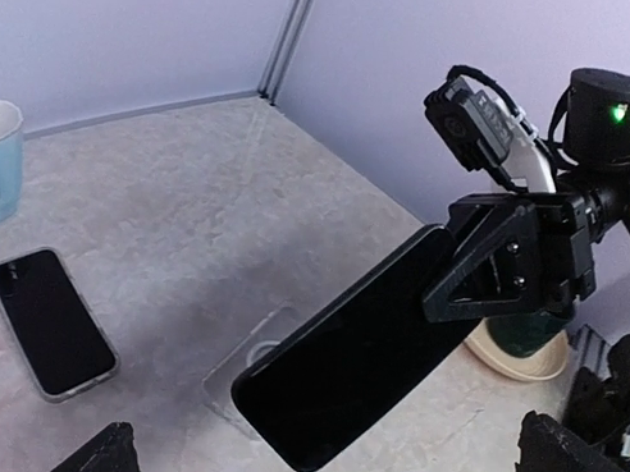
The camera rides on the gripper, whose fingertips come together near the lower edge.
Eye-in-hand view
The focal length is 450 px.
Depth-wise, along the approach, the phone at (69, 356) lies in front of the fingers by 18 centimeters.
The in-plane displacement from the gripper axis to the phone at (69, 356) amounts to 21 centimeters left and 15 centimeters down.
